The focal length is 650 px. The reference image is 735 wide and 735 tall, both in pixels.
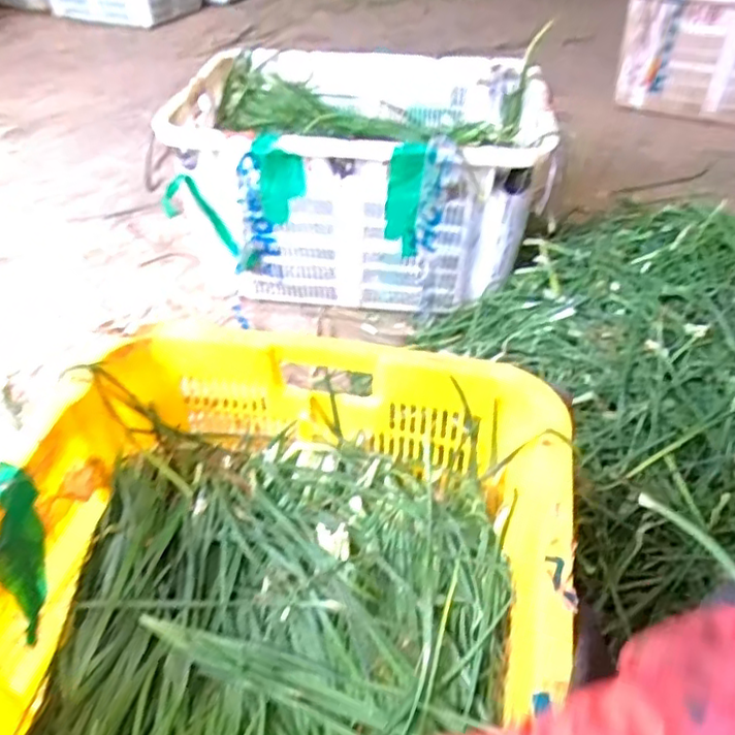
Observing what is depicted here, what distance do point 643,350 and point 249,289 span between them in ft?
2.387

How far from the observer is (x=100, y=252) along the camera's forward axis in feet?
4.629

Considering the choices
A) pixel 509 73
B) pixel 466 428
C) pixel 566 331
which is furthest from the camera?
pixel 509 73

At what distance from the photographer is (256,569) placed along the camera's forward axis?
0.641m

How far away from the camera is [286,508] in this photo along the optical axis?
66.8 centimetres

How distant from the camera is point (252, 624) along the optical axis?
2.068ft

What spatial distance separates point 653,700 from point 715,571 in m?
0.643

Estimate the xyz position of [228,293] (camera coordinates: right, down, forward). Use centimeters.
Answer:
(-27.6, -14.7, 128.5)

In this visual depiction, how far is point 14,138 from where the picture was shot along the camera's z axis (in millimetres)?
1793

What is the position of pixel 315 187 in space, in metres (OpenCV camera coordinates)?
(-0.086, -0.297, 1.067)

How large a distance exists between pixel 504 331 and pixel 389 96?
59.1 centimetres

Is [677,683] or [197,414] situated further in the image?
[197,414]

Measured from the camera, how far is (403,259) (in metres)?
1.160

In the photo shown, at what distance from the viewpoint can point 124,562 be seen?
2.092 feet

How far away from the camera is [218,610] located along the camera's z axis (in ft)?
1.970

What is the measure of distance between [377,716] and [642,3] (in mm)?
1934

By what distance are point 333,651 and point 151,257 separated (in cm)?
102.0

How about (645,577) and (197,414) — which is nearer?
(197,414)

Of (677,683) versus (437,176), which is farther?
(437,176)

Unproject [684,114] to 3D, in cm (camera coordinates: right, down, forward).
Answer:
(96.1, -76.7, 195.7)

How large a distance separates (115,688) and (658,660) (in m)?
0.494

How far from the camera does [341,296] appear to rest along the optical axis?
1237mm

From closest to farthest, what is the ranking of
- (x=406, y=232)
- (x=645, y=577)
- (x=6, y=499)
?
(x=6, y=499) < (x=645, y=577) < (x=406, y=232)
